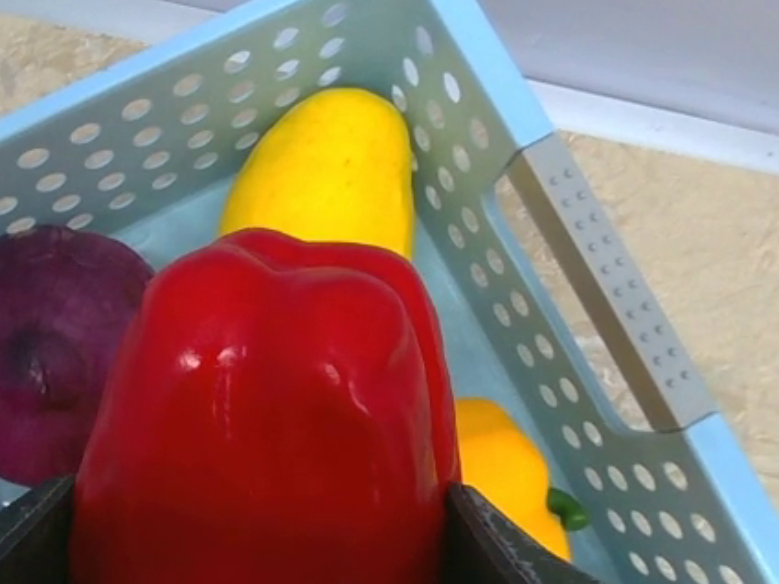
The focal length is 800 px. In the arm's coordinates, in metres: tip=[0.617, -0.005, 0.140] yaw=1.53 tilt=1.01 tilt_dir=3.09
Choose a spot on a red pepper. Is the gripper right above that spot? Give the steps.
Red pepper: pixel (259, 456)
Going straight down, the gripper lands at: (265, 498)
Gap right in the image ≈ 0.000 m
Gap up in the image ≈ 0.005 m
Image right, in the arm's axes = (cos(yaw), sin(yaw)) = (cos(1.53), sin(1.53)) = (0.041, 0.999)
Image up, in the arm's axes = (-sin(yaw), cos(yaw)) = (-0.999, 0.041)
Move = gap right * image right + gap up * image up = 0.000 * (0.041, 0.999) + 0.005 * (-0.999, 0.041) = (-0.005, 0.000) m
New position = tip + move = (0.617, -0.005) + (-0.005, 0.000) = (0.612, -0.005) m
Distance to move = sqrt((-0.005)^2 + 0.000^2) = 0.005 m
Lined up (within 0.02 m)? 0.005 < 0.02, so yes
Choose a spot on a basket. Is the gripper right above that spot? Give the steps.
Basket: pixel (618, 291)
Going straight down, the gripper lands at: (265, 498)
Gap right in the image ≈ 0.085 m
Gap up in the image ≈ 0.051 m
Image right, in the arm's axes = (cos(yaw), sin(yaw)) = (cos(1.53), sin(1.53)) = (0.041, 0.999)
Image up, in the arm's axes = (-sin(yaw), cos(yaw)) = (-0.999, 0.041)
Move = gap right * image right + gap up * image up = 0.085 * (0.041, 0.999) + 0.051 * (-0.999, 0.041) = (-0.047, 0.087) m
New position = tip + move = (0.617, -0.005) + (-0.047, 0.087) = (0.570, 0.082) m
Distance to move = sqrt((-0.047)^2 + 0.087^2) = 0.099 m
Lined up (within 0.02 m)? 0.099 >= 0.02, so no
